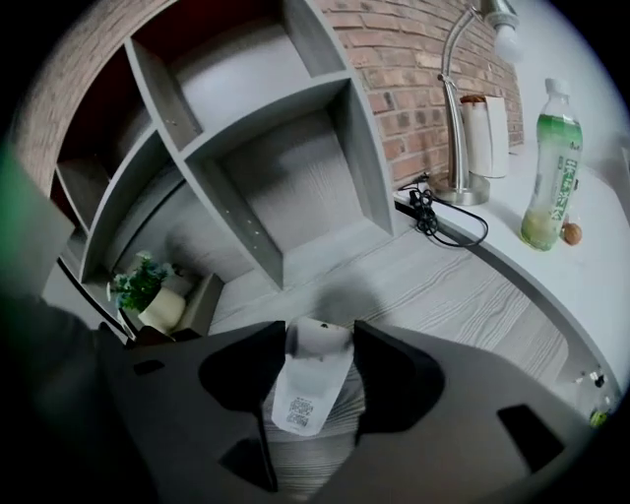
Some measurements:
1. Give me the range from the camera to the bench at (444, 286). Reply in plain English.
Approximately 161 millimetres.
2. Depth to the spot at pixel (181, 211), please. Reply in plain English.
It's about 277 millimetres away.
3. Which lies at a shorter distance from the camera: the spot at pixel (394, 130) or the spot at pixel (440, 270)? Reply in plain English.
I'd say the spot at pixel (440, 270).
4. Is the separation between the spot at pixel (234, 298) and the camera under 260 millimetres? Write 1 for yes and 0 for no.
0
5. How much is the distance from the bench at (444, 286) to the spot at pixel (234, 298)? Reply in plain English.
Roughly 416 millimetres.
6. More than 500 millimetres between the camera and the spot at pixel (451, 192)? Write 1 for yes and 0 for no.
0
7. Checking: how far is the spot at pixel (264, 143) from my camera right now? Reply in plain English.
Looks like 256 millimetres.
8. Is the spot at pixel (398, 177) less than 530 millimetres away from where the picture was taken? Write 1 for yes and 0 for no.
1
